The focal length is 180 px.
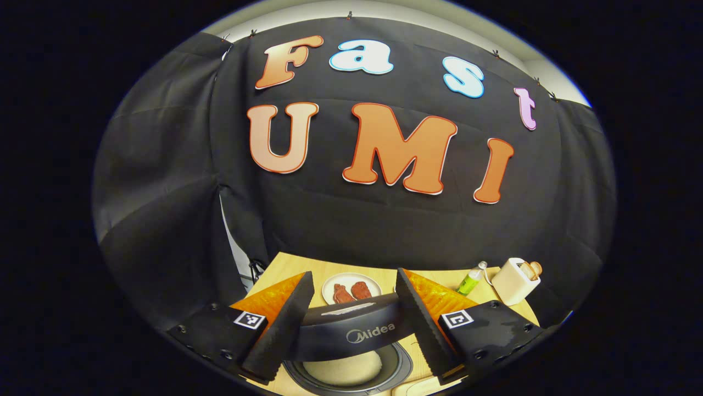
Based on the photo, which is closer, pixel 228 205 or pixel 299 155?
pixel 299 155

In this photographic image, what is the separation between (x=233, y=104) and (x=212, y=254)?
869 mm

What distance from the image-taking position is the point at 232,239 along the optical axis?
0.844 metres

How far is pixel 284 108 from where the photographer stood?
54.6 centimetres

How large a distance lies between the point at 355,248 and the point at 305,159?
1.534ft

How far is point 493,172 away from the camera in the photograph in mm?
539

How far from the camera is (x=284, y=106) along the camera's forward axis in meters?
0.543

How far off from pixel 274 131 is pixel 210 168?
39.8 cm

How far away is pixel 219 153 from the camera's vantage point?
63.7cm

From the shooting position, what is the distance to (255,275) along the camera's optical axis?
0.998 metres

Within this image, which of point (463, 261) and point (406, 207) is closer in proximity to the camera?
point (406, 207)

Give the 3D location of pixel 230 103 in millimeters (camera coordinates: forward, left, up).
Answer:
(547, 565, 513)

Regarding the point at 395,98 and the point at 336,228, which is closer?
the point at 395,98

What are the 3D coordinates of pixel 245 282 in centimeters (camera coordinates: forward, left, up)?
(104.3, 82.5, -72.3)

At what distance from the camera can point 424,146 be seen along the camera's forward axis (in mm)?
546

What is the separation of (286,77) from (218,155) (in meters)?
0.507

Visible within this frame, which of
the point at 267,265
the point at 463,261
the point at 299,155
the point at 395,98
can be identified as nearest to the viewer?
the point at 395,98

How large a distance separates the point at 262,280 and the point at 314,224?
34.3 cm

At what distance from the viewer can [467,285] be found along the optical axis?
452 mm

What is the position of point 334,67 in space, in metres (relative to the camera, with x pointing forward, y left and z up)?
(0.462, 0.064, 0.549)

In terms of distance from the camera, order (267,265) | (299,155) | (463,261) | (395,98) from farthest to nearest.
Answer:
(267,265), (463,261), (299,155), (395,98)

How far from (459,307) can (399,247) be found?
0.673 metres

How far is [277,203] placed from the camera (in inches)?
28.91
